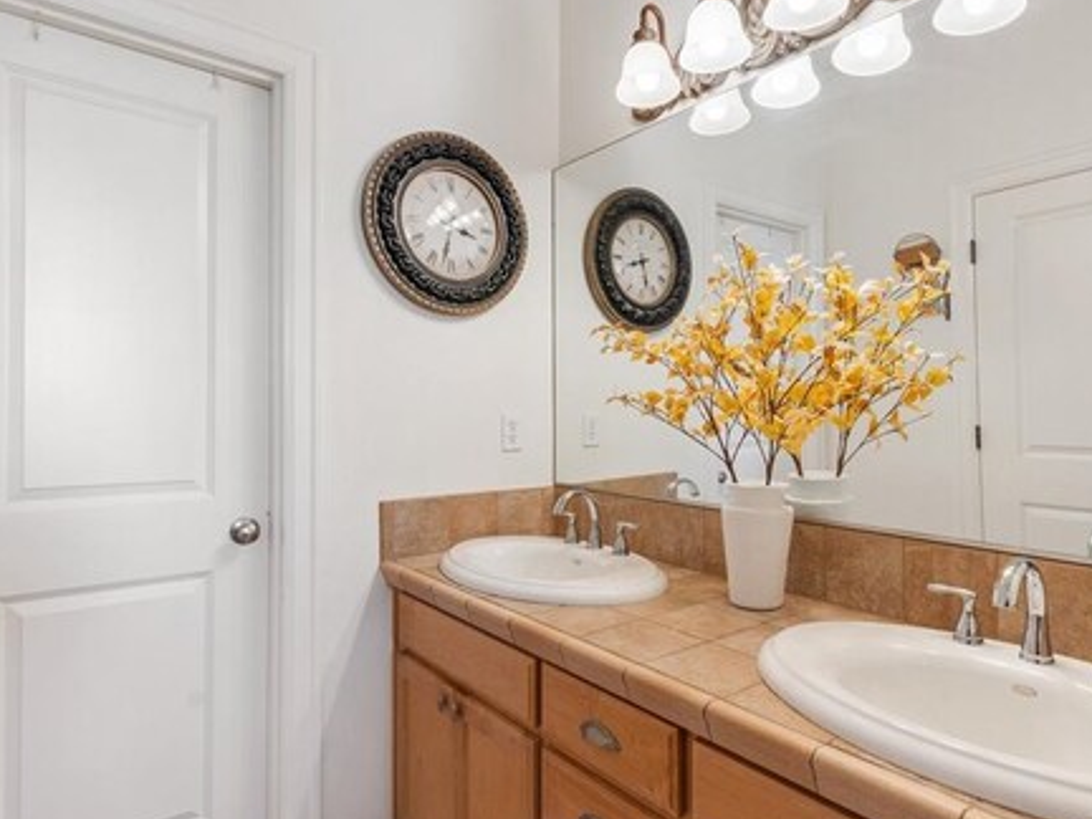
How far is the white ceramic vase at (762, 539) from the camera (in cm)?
137.3
